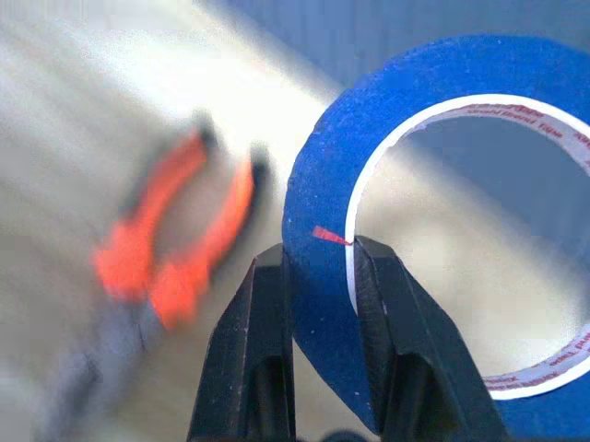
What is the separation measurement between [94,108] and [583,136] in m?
0.227

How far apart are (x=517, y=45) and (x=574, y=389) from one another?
0.309 ft

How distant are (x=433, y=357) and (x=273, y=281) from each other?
0.034m

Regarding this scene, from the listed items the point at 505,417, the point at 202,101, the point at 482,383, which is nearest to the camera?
the point at 482,383

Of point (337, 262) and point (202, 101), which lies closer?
point (337, 262)

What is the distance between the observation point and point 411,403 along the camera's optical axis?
2.51 inches

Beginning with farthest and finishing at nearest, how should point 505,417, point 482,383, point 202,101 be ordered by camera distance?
point 202,101 > point 505,417 > point 482,383

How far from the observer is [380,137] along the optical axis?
99 mm

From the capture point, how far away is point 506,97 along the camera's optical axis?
10.2cm

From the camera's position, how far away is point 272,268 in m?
0.083

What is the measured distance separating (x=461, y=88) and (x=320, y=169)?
47 millimetres

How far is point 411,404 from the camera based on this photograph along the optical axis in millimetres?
64

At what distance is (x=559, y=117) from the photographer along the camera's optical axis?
100 mm

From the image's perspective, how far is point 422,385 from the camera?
0.062 meters

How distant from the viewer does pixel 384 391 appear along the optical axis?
66mm

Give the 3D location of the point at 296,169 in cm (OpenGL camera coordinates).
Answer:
(0.2, 1.5, -10.8)

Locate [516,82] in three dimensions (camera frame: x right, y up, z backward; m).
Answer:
(0.064, 0.039, -0.101)

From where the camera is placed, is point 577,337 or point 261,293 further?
point 577,337

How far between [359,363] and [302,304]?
2.0 cm

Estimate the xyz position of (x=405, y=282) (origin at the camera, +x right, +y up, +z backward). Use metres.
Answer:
(0.024, -0.013, -0.076)

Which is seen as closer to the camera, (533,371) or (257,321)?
(257,321)

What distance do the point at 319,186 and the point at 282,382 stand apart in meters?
0.052

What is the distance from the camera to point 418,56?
0.105 m
